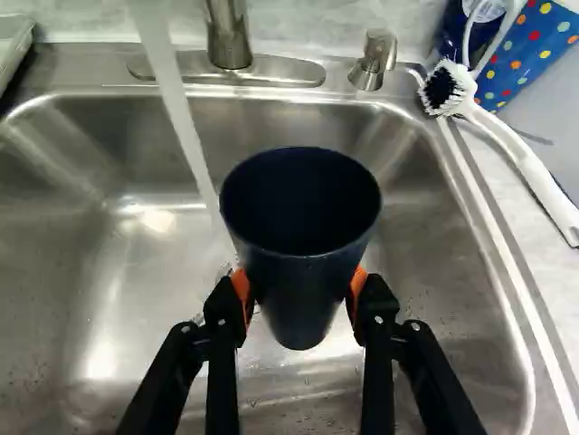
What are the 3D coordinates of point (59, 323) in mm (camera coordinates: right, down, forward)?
(-315, 130, 274)

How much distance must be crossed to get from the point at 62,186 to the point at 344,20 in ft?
1.550

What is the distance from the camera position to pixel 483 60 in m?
0.283

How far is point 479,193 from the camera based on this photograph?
266 millimetres

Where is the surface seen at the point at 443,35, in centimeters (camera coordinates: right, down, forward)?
(22.4, -29.2, 32.3)

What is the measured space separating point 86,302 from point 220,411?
0.371 meters

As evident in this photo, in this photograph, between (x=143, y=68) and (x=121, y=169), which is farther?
(x=121, y=169)

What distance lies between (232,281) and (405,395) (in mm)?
310

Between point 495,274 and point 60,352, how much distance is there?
1.777 ft

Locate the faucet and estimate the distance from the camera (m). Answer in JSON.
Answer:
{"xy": [229, 36], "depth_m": 0.242}

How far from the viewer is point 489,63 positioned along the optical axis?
276 millimetres

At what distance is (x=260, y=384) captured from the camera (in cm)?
32.7

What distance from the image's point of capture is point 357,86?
1.046 feet

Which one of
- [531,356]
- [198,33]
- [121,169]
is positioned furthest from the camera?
[121,169]

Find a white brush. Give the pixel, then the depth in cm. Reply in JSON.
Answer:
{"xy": [507, 136], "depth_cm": 28.0}

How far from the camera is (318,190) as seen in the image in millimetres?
150

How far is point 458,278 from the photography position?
0.262 meters

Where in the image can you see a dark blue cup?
[301,272]

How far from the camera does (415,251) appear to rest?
0.329m

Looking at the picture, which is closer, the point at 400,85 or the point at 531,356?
the point at 531,356
